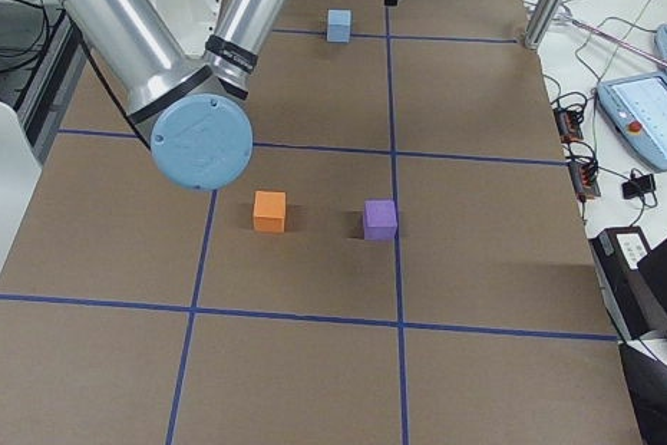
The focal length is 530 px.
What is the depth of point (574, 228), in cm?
112.0
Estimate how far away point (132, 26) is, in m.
0.592
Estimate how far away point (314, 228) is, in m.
1.117
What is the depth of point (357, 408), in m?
0.919
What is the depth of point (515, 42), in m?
1.436
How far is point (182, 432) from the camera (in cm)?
89.7
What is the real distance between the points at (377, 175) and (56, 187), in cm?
71.7
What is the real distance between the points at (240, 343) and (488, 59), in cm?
96.3
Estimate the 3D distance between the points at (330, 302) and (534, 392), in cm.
38.9
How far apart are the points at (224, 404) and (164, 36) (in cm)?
64.7
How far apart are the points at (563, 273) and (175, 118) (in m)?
0.863
